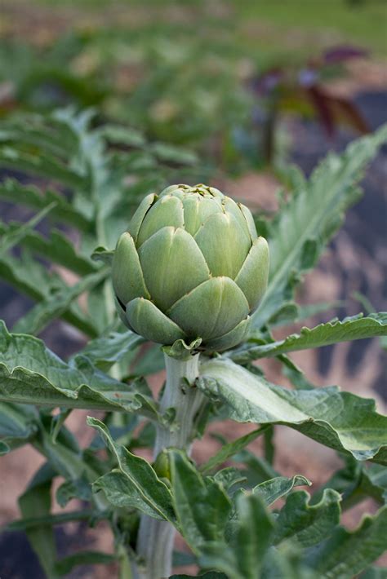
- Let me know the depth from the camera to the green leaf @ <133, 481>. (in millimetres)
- 608 millimetres.
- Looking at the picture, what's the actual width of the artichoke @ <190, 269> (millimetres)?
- 89 millimetres.
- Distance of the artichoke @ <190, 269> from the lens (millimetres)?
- 618 millimetres.
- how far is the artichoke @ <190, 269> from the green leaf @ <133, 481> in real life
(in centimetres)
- 12.2 centimetres.
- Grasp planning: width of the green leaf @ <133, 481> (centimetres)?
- 3.1 centimetres.
